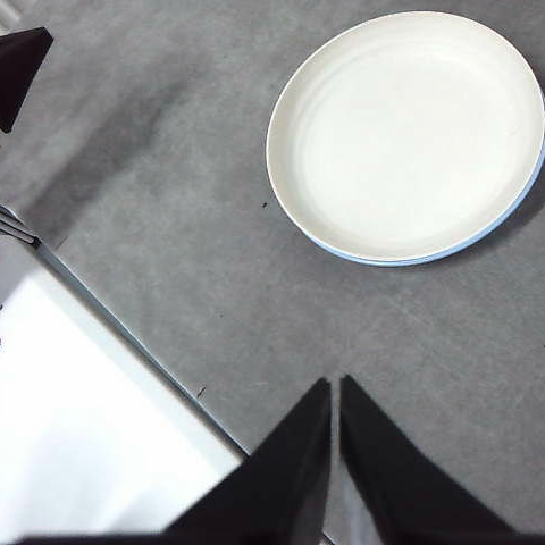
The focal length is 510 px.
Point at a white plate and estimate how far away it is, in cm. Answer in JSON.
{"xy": [408, 131], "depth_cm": 40.2}
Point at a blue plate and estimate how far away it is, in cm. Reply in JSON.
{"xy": [504, 216], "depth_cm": 33.4}
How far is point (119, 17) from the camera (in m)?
0.583
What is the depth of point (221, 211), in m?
0.439
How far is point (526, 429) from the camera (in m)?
0.306
